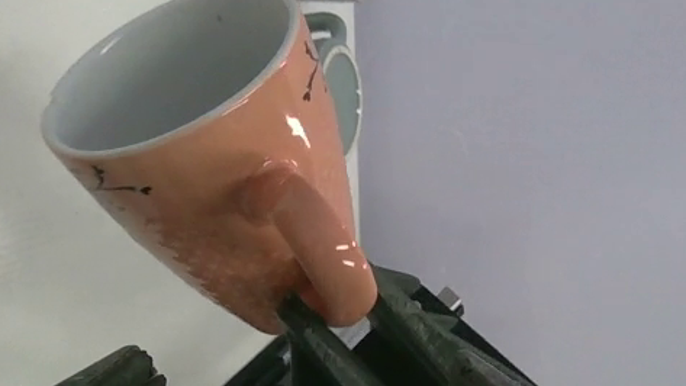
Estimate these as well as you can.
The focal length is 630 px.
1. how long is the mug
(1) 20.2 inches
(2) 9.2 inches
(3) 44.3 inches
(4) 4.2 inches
4
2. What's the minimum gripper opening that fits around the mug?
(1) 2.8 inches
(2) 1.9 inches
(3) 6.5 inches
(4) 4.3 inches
1
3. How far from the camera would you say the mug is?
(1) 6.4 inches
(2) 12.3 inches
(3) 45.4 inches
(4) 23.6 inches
1
